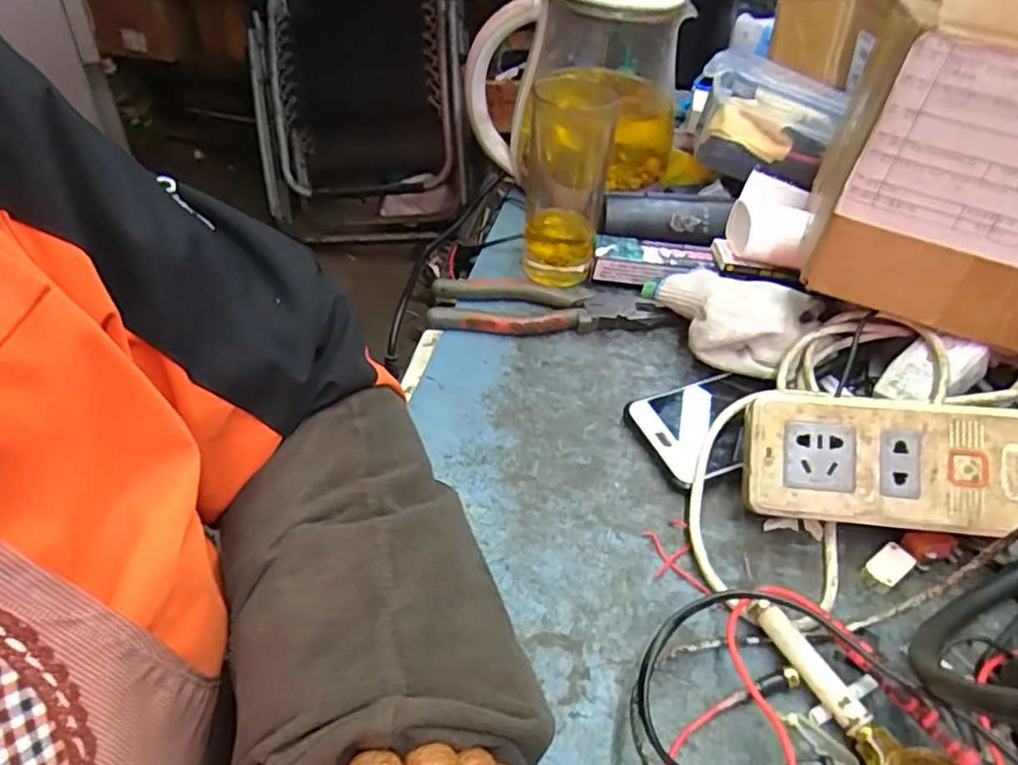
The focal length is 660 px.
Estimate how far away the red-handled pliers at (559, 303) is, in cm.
52.7
